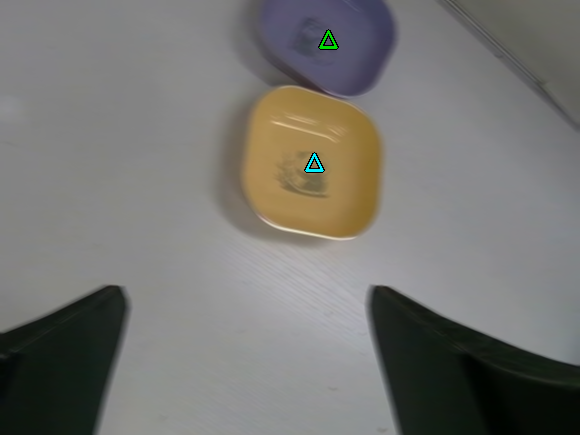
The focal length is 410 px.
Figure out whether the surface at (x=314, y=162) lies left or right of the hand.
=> right
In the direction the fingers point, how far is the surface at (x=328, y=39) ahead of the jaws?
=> 383 mm
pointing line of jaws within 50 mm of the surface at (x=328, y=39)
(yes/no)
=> no
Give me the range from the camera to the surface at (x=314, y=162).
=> 424 mm
